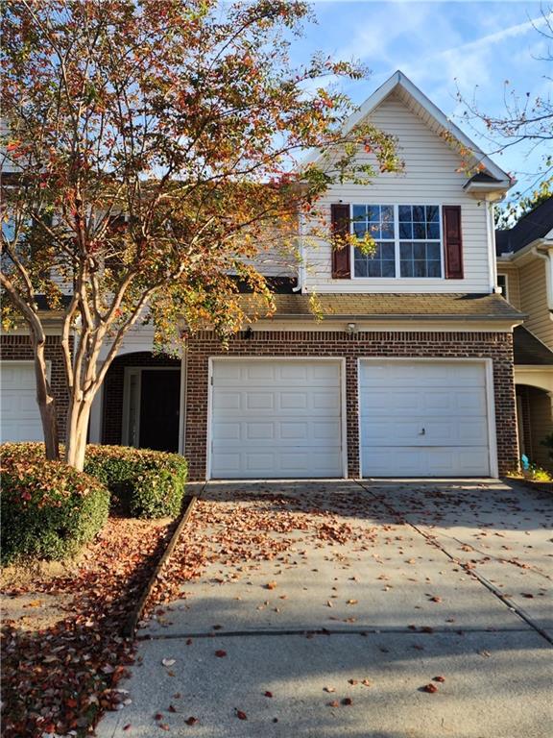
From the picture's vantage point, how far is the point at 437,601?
4574mm

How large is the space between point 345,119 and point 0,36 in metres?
4.44

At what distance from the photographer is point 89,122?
268 inches

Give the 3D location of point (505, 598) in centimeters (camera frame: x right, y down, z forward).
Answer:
(199, 199, 465)

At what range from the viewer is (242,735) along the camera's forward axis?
9.09 feet

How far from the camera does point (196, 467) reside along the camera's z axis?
10461mm

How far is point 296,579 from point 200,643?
58.5 inches

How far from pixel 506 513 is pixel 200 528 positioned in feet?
14.9

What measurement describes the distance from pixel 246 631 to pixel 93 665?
3.61ft

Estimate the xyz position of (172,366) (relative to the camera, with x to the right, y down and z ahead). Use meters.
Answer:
(-2.63, -0.06, 13.51)

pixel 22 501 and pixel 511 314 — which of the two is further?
pixel 511 314

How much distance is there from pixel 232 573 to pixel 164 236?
4.40 m

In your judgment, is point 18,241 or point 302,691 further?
point 18,241

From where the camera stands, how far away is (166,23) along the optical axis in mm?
6371

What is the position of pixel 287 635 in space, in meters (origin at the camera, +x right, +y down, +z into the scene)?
(0.08, 1.96, 3.93)

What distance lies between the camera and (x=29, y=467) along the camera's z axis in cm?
545

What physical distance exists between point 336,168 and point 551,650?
6.59m

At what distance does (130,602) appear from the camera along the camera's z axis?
4.50 meters

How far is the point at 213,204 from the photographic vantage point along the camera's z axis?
7180 mm

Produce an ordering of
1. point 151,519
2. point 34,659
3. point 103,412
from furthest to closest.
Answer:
point 103,412, point 151,519, point 34,659

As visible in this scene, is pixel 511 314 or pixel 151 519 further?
pixel 511 314

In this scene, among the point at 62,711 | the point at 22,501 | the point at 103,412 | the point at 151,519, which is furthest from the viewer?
the point at 103,412

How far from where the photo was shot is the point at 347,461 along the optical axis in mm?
10555
